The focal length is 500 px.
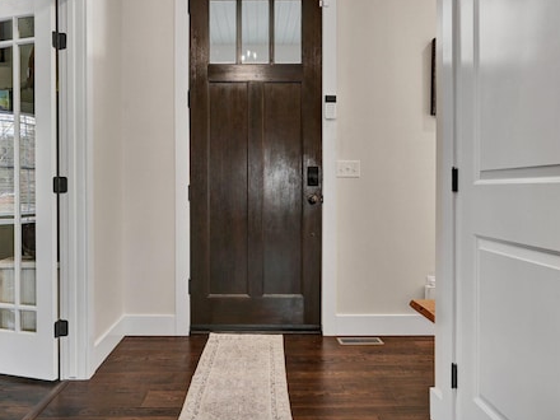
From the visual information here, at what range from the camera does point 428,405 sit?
2321 millimetres

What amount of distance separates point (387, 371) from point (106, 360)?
1576 mm

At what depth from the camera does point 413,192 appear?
346cm

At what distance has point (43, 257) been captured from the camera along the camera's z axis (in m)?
2.51

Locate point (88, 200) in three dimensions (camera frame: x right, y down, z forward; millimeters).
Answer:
(-1002, -50, 2570)

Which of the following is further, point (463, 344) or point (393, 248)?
point (393, 248)

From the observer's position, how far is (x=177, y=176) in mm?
3361

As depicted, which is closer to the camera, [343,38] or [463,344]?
[463,344]

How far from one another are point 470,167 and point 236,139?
74.2 inches

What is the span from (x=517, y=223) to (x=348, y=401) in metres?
1.27

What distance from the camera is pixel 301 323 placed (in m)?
3.47

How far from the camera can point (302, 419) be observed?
2.15 meters

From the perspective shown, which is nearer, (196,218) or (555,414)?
(555,414)

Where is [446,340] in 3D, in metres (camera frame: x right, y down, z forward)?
(0.64, 0.50, 1.99)

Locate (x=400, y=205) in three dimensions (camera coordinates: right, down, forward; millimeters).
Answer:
(812, -32, 3458)

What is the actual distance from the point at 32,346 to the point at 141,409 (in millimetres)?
768

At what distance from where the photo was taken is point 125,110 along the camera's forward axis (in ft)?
10.9

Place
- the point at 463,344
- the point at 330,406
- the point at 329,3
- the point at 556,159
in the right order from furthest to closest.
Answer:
1. the point at 329,3
2. the point at 330,406
3. the point at 463,344
4. the point at 556,159

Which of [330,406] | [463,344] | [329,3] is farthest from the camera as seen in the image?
[329,3]

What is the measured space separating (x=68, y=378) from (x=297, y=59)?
240 cm

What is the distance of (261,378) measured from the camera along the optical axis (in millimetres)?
2577

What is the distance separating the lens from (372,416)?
2.20 m

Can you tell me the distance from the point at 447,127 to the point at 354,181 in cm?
148
